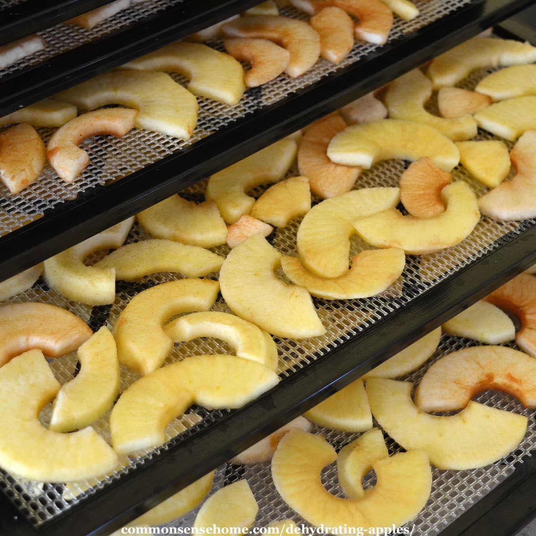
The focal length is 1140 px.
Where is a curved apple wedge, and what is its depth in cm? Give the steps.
Pixel: (445, 432)
Edges: (370, 405), (514, 447)
Apparent size = √((514 − 370)² + (447 − 405)²) = 150 px
Physical size ≈ 6.7 cm
Distance from the camera = focal length × physical size / apparent size = 1140 × 6.7 / 150 = 50.9 cm
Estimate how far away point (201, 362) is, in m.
0.466
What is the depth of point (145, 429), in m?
0.445
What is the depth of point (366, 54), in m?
0.549
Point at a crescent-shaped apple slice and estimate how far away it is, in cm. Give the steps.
Pixel: (180, 394)
Edges: (110, 426), (262, 365)
Apparent size = √((262 − 110)² + (426 − 365)²) = 164 px
Physical size ≈ 6.6 cm
Distance from the camera = focal length × physical size / apparent size = 1140 × 6.6 / 164 = 45.9 cm
